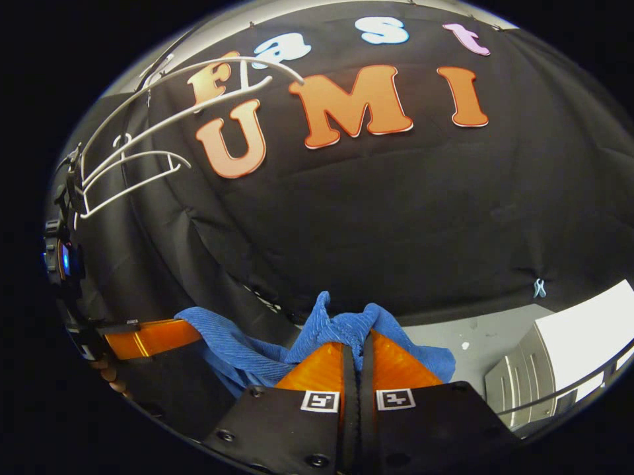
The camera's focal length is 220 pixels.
Q1. what is distance of the surface at (399, 253) to the camera
Answer in a sentence.
A1. The camera sees the surface at (399, 253) at a depth of 0.808m.

Q2. which one is more distant the surface at (362, 131) or the surface at (257, 227)
Answer in a sentence.
A2. Of the pair the surface at (362, 131) and the surface at (257, 227), the one farther out is the surface at (257, 227).

Q3. does the surface at (359, 98) sit further than 1m away from the lens
A3. no

Q4. Of the two, the surface at (215, 270) and the surface at (364, 88), which one is farther back? Answer in a sentence.
A4. Between the surface at (215, 270) and the surface at (364, 88), the object deeper in the scene is the surface at (215, 270).

Q5. How far off is the surface at (359, 98) from the surface at (364, 88)? Tell me briefly.
A5. Straight-line distance, the surface at (364, 88) to the surface at (359, 98): 0.054m.

